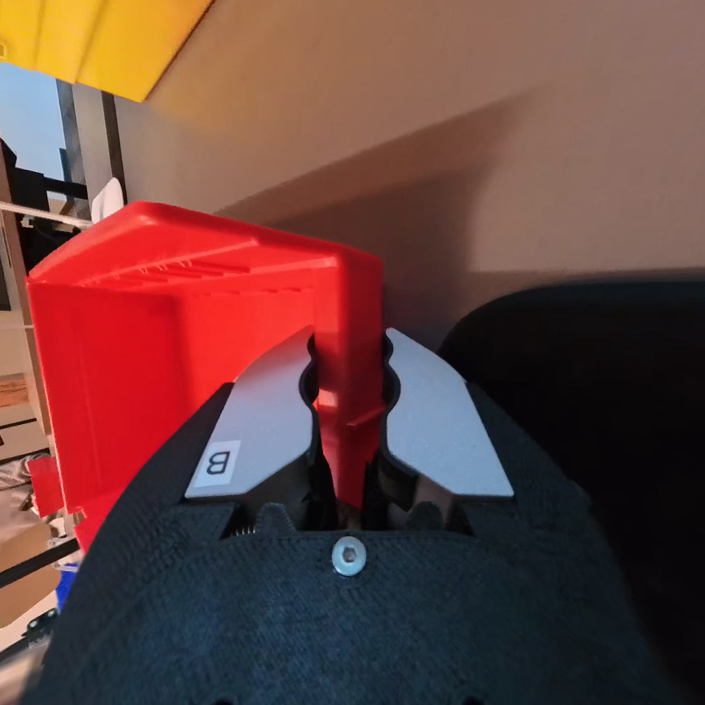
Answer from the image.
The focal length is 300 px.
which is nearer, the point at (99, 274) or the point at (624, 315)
The point at (624, 315) is nearer.
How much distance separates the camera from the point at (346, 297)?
10.4 centimetres, roughly.
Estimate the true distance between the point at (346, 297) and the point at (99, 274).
~18.4 centimetres
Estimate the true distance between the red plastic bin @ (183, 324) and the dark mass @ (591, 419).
Straight line: 32.6 centimetres.
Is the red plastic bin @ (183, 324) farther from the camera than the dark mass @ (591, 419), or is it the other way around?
The red plastic bin is further.
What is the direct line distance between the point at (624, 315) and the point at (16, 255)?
Around 175.3 centimetres.
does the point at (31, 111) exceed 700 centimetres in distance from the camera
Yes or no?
No.
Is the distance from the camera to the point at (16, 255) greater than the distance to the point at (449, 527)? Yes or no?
Yes.
